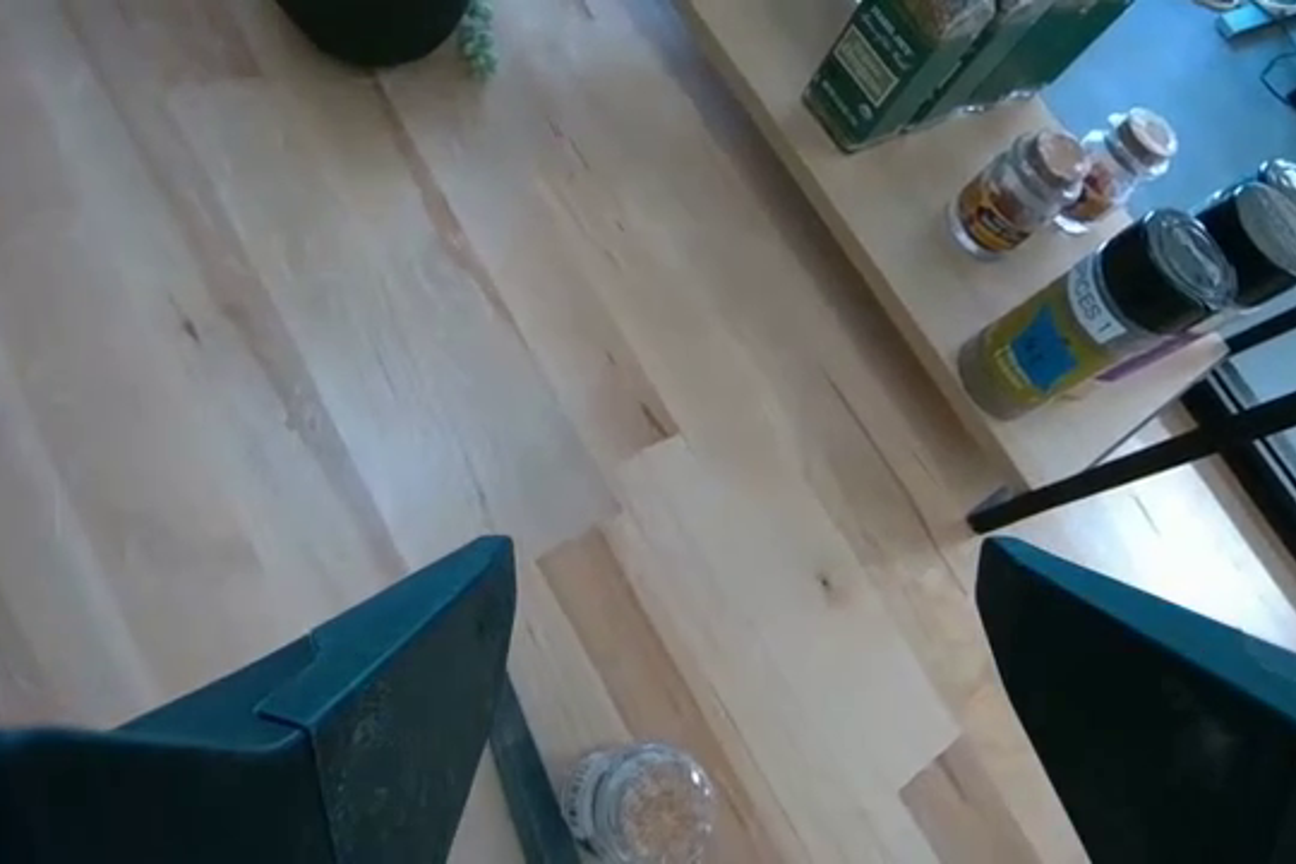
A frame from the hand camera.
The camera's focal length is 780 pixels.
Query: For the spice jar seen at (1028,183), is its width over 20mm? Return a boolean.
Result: true
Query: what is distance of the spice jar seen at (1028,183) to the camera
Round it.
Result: 14in
